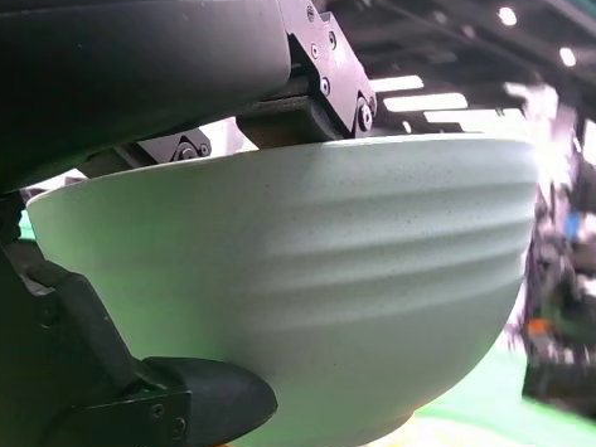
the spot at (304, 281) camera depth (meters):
0.105
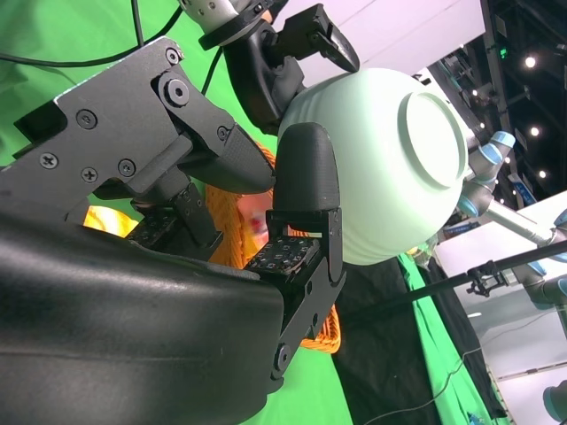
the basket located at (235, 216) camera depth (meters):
0.372
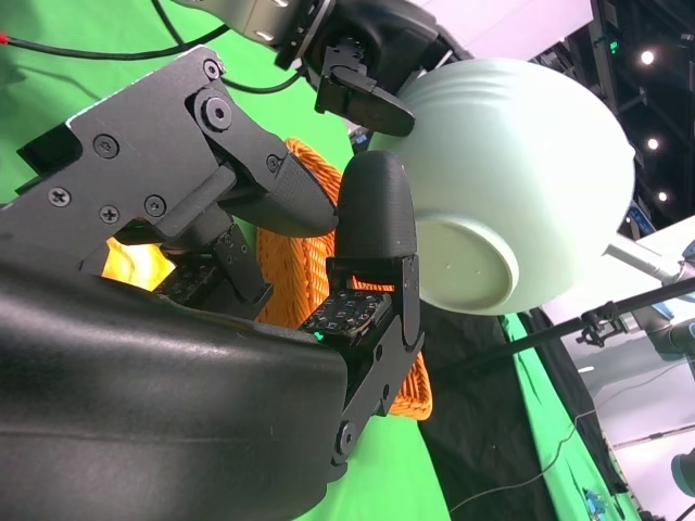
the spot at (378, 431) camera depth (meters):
0.474
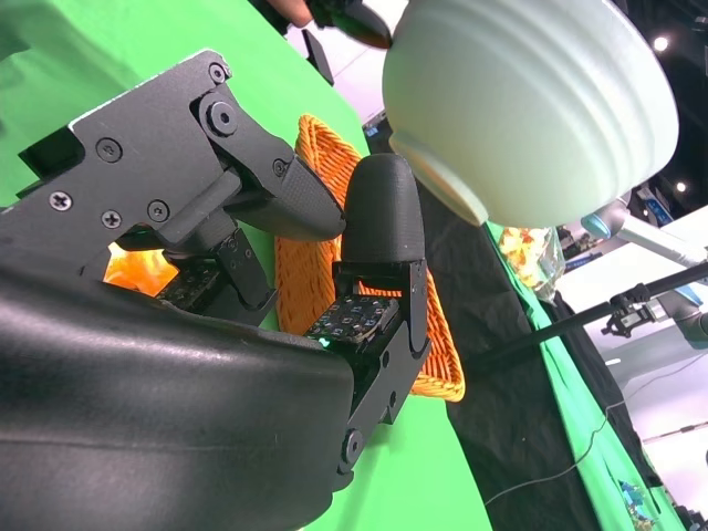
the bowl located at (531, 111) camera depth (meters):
0.221
